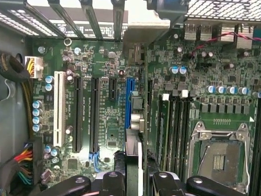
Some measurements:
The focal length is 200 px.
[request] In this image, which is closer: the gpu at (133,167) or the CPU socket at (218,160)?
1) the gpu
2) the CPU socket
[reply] 1) the gpu
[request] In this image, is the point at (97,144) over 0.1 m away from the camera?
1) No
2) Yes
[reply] 2) Yes
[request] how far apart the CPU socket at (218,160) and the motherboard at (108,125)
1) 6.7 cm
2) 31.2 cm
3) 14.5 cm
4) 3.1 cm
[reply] 3) 14.5 cm
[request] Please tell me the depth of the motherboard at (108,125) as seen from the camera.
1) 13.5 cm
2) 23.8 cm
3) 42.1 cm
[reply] 2) 23.8 cm
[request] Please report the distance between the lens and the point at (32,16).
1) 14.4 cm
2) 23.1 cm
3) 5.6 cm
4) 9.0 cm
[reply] 1) 14.4 cm
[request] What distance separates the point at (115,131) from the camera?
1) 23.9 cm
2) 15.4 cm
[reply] 1) 23.9 cm
